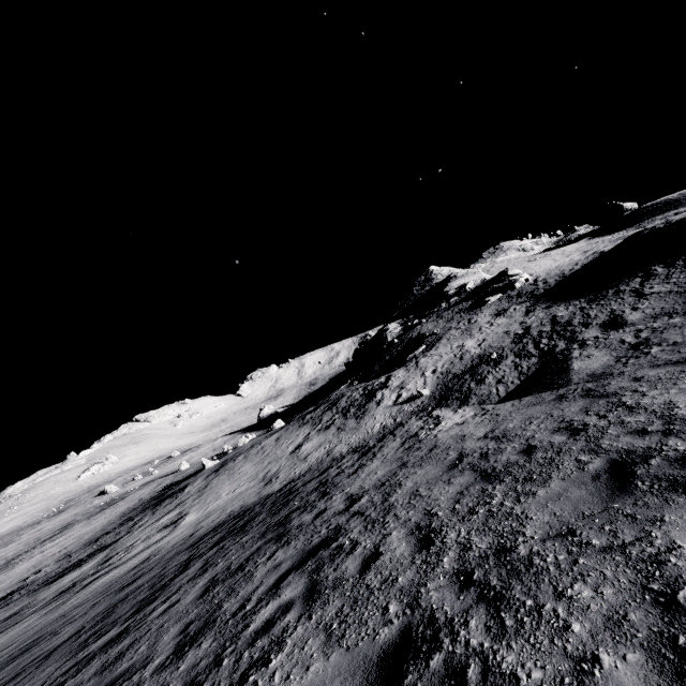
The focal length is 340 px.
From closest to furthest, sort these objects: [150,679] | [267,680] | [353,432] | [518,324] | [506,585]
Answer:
[506,585]
[267,680]
[150,679]
[353,432]
[518,324]

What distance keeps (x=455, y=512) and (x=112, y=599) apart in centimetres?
1237

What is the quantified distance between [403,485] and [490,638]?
5.59m

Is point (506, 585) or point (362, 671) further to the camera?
point (506, 585)

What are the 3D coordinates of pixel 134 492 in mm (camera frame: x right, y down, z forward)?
(-27636, 19822, 45469)

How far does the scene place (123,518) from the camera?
99.8ft

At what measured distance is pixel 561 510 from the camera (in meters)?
4.86

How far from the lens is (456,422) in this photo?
1399 cm

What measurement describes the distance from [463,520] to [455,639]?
2.43 m

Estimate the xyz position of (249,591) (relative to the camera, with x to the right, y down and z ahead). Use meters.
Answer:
(-1.92, 5.08, 7.02)

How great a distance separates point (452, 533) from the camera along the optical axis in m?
5.62

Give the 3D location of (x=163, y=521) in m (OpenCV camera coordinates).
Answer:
(-11.16, 11.10, 21.33)

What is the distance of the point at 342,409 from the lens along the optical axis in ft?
89.4

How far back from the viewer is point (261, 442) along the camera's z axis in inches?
1256

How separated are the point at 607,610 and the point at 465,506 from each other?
10.6 ft

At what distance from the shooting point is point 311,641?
4.60 metres

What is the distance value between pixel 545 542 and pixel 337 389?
44.5m

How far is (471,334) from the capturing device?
30484 mm

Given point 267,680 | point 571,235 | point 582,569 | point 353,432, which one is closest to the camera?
point 582,569

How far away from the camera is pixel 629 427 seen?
6.28 metres

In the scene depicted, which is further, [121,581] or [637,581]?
[121,581]

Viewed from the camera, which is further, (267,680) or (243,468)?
(243,468)

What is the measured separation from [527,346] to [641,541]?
17407 millimetres
